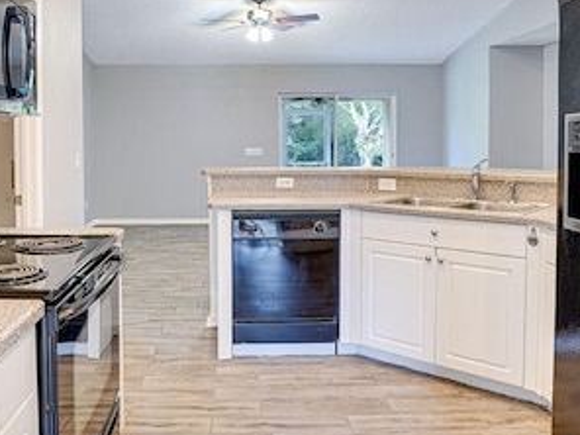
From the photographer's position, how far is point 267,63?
27.8 feet

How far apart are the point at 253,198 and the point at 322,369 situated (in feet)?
3.43

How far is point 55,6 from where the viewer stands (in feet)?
9.61

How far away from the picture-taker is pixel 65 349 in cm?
144

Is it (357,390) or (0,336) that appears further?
(357,390)

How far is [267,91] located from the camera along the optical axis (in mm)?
8585

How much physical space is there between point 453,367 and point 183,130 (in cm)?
628

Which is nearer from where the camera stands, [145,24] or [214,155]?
[145,24]

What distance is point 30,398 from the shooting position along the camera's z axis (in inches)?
50.0

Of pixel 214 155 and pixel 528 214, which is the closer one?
pixel 528 214

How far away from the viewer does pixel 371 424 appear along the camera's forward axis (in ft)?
8.74

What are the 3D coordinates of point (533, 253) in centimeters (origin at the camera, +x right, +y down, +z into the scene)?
(107, 15, 272)

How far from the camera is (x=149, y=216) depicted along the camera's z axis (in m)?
8.57

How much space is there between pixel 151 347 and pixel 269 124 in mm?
5647

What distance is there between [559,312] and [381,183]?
172 centimetres

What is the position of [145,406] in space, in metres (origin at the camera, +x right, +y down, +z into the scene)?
(-0.67, 0.86, 2.74)

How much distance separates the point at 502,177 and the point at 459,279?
74 centimetres

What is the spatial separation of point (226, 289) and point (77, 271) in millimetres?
1820

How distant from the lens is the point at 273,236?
3306mm

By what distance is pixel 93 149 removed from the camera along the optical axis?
27.4 feet

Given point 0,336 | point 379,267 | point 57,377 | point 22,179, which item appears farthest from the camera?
point 379,267

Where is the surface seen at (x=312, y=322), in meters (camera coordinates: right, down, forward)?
(0.11, 0.58, 3.42)

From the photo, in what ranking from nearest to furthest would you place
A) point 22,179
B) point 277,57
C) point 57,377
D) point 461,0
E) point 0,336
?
point 0,336, point 57,377, point 22,179, point 461,0, point 277,57
